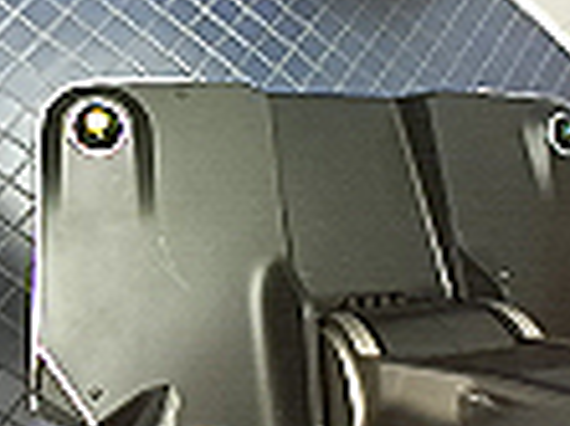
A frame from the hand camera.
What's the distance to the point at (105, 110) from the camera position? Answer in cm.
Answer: Close to 41.1cm.
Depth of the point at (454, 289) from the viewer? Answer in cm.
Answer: Roughly 51.2cm from the viewpoint.
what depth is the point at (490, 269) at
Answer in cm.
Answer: That's 50.7cm.
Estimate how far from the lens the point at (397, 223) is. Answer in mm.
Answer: Roughly 534mm from the viewpoint.
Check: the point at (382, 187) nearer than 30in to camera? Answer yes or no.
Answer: Yes.
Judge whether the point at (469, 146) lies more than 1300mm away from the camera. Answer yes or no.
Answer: No.
